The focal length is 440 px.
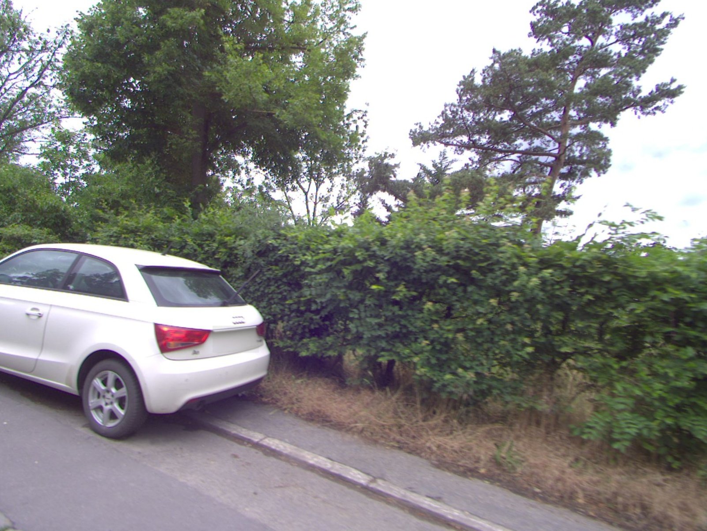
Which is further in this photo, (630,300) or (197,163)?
(197,163)

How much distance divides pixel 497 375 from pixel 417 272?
2.07 meters

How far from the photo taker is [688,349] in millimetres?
3569

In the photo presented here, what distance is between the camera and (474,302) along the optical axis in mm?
3983

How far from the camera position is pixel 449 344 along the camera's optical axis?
4032 millimetres

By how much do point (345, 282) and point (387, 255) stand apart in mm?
587

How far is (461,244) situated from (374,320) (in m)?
1.17

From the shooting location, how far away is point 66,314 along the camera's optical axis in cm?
345

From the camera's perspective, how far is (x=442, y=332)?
4019mm

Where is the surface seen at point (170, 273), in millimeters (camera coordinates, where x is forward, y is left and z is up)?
(3766, 1612, -70)

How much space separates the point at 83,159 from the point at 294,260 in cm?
1547

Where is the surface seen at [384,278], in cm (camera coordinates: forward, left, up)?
(419, -29, -12)

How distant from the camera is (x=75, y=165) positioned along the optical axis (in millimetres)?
17003

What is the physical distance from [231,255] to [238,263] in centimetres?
18

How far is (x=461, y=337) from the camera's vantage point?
391 centimetres

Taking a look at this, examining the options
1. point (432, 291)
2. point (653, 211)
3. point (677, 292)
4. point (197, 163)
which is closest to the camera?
point (677, 292)

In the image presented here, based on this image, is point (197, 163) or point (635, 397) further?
point (197, 163)

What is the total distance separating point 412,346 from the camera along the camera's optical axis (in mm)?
4150

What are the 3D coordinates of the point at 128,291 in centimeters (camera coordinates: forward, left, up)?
(346, 183, -20)

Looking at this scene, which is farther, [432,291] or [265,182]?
[265,182]

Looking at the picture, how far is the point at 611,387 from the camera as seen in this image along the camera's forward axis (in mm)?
3664

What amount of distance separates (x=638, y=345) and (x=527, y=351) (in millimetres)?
1121

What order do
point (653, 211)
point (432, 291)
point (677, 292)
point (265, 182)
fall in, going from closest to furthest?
point (677, 292) < point (653, 211) < point (432, 291) < point (265, 182)
